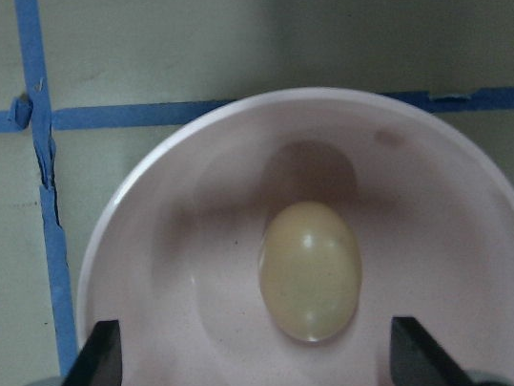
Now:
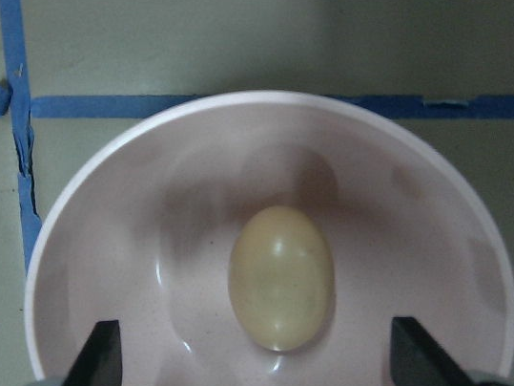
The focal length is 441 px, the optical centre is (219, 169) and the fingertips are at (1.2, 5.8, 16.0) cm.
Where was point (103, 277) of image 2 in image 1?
[138, 282]
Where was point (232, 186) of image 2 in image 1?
[255, 186]
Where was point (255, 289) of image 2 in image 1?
[285, 283]
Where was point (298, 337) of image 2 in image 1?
[330, 327]
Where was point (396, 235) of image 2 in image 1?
[420, 223]
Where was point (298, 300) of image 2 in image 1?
[328, 291]
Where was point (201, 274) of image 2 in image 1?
[228, 274]
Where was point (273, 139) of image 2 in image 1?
[297, 137]
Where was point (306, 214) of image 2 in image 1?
[331, 207]
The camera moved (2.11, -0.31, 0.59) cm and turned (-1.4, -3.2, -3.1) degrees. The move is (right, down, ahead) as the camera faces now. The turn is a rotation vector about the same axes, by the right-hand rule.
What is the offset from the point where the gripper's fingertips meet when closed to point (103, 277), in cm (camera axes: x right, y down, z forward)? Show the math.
Match in image 1: (138, 282)
Lens distortion: small
Without the rotation = (138, 282) rotated by (1.4, 3.2, 3.1) degrees = (158, 266)
Parallax in x = 158 - 103 = 55 px
Pixels from centre = 158 - 219 = -61 px
Depth = (focal length × move right - pixels from centre × move ahead) / parallax = (441 × 2.11 - (-61) × 0.59) / 55 = (930.51 - (-35.99)) / 55 = 966.5 / 55 = 17.6 cm
Right of the camera = (x - centre x) × depth / focal length = (103 - 219) × 17.6 / 441 = -4.6 cm
Down from the camera = (y - centre y) × depth / focal length = (277 - 169) × 17.6 / 441 = 4.3 cm
From the fingertips = (right, down, depth) - fingertips = (-4.6, 4.3, 17.6) - (1.2, 5.8, 16.0) = (-5.8, -1.5, 1.6) cm
Between the fingers? no
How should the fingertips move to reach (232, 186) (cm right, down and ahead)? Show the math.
Match in image 1: (255, 186)
Lens distortion: small
Without the rotation = (255, 186) rotated by (1.4, 3.2, 3.1) degrees = (279, 178)
Parallax in x = 279 - 232 = 47 px
Pixels from centre = 279 - 219 = 60 px
Depth = (focal length × move right - pixels from centre × move ahead) / parallax = (441 × 2.11 - 60 × 0.59) / 47 = (930.51 - 35.4) / 47 = 895.11 / 47 = 19.0 cm
Right of the camera = (x - centre x) × depth / focal length = (232 - 219) × 19.0 / 441 = 0.6 cm
Down from the camera = (y - centre y) × depth / focal length = (186 - 169) × 19.0 / 441 = 0.7 cm
From the fingertips = (right, down, depth) - fingertips = (0.6, 0.7, 19.0) - (1.2, 5.8, 16.0) = (-0.6, -5.1, 3.0) cm
Between the fingers? no
